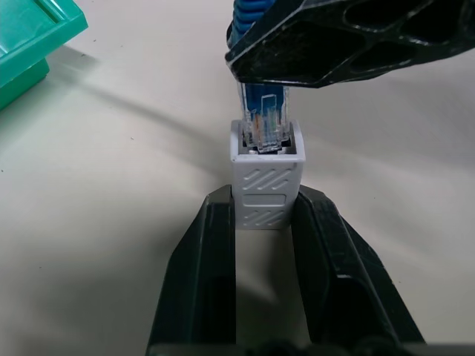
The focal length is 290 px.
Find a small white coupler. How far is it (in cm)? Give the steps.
Pixel: (266, 186)
Endpoints: (233, 175), (301, 175)
Size in pixels = 301 - 233 = 68 px
Physical size ≈ 1.9 cm
Distance = focal length * physical size / size in pixels = 290 * 1.9 / 68 = 8.1 cm
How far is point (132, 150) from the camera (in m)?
0.121
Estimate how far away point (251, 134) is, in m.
0.080
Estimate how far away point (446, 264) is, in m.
0.093
